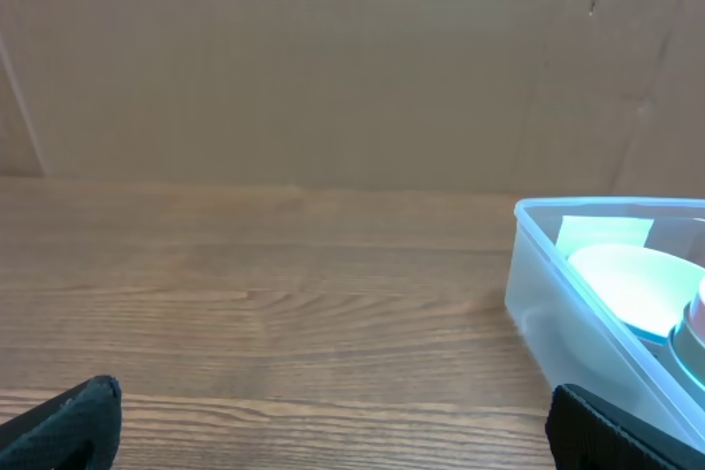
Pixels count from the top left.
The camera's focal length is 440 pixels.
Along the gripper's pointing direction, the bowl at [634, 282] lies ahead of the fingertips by 239 millimeters.
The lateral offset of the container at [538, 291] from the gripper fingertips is 148 millimeters right.
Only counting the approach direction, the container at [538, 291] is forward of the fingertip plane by 204 millimeters.
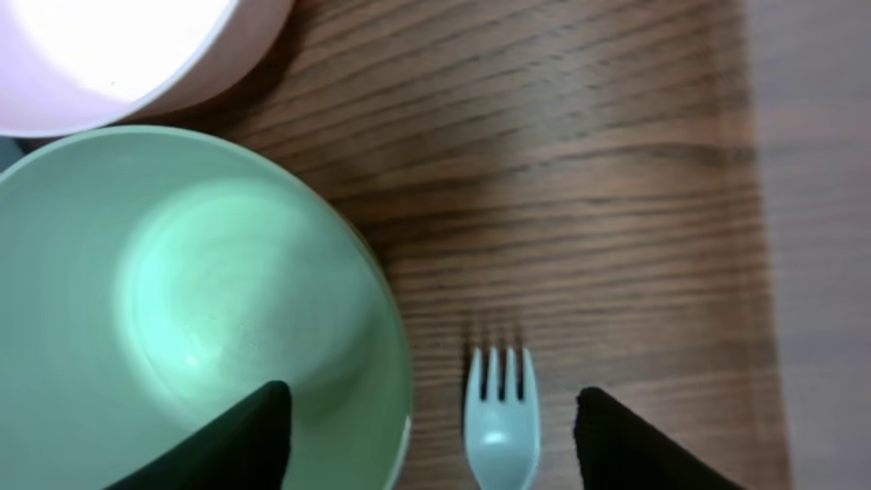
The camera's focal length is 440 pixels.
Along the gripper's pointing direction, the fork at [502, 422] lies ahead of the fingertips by 35 millimeters.
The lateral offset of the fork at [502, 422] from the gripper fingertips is 22 millimeters right.
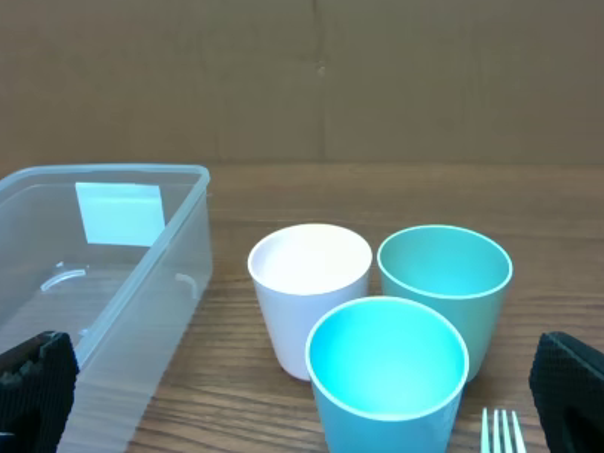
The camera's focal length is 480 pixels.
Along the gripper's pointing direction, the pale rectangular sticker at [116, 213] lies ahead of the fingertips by 309 millimeters.
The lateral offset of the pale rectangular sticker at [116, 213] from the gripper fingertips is 164 millimeters left.
